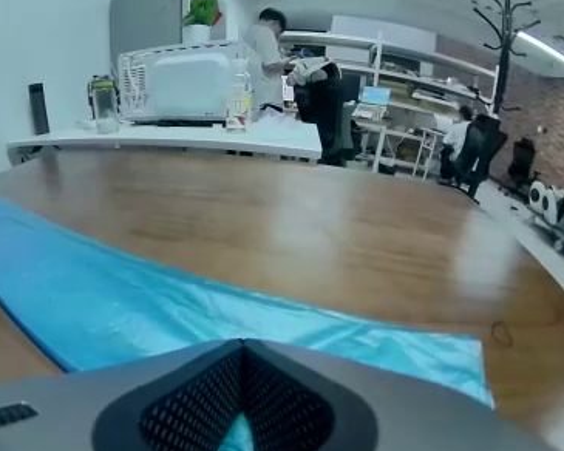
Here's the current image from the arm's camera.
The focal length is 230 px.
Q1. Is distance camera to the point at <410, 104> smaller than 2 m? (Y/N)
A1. N

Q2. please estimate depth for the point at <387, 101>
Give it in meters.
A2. 2.36 m

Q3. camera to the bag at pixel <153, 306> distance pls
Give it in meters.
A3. 0.13 m

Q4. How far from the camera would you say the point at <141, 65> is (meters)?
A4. 0.56 m

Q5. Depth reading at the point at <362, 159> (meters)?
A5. 2.89 m

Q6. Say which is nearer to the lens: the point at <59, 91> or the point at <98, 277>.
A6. the point at <98, 277>

